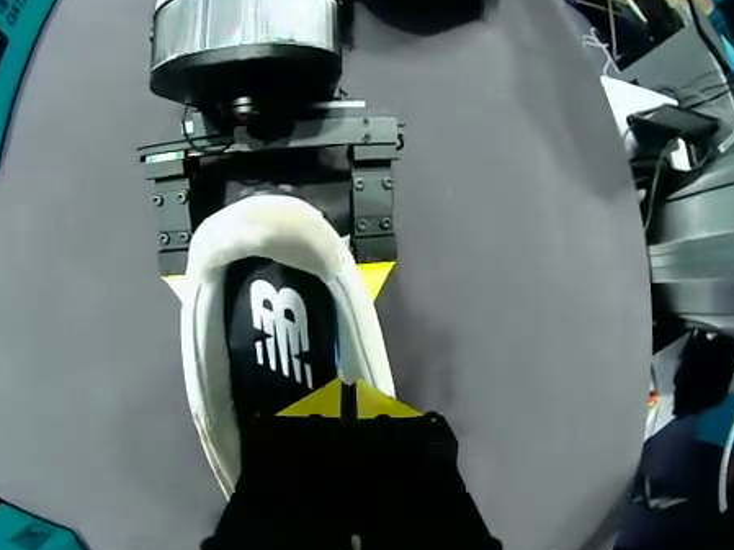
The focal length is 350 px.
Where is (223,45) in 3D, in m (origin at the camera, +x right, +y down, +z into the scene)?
(-0.038, -0.060, 0.071)

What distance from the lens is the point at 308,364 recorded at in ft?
0.578

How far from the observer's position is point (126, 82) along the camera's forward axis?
199mm

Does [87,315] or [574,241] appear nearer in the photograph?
[87,315]

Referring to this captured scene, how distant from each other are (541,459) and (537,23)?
42.2 centimetres

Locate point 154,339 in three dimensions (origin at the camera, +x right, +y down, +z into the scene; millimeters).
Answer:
(-143, 45, 200)

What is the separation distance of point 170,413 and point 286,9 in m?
0.241

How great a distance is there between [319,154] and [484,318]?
161mm

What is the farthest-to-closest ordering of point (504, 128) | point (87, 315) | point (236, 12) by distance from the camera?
1. point (504, 128)
2. point (87, 315)
3. point (236, 12)

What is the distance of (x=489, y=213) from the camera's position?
0.785 feet

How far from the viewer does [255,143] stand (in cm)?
14.3

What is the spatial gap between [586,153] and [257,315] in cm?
30.3

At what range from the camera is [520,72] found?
25.1 cm

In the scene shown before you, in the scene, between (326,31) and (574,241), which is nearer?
(326,31)

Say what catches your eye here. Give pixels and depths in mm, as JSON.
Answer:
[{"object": "insole", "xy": [283, 331], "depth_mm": 174}]

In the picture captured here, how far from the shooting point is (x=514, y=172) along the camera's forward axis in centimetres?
24.4

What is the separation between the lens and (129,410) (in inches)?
7.62

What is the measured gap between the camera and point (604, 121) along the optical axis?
10.47 inches
